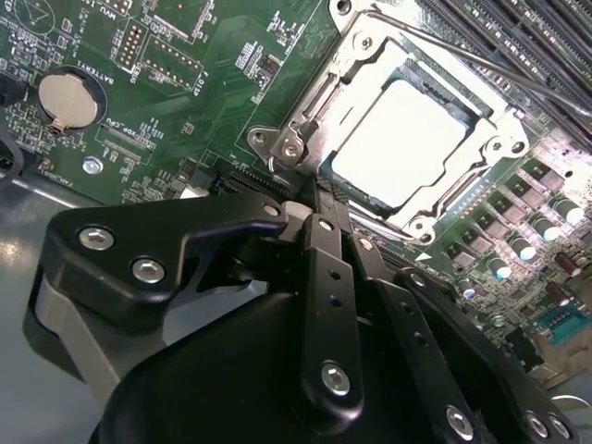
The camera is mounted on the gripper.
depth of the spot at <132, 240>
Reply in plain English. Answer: The image puts the spot at <132, 240> at a depth of 8 centimeters.
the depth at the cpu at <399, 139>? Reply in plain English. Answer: Measured from the camera, the cpu at <399, 139> is 14 centimeters away.
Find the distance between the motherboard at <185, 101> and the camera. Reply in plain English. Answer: Looking through the camera, the motherboard at <185, 101> is about 14 centimeters away.
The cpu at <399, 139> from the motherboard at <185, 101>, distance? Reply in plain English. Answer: The estimated distance from the motherboard at <185, 101> to the cpu at <399, 139> is 8 centimeters.
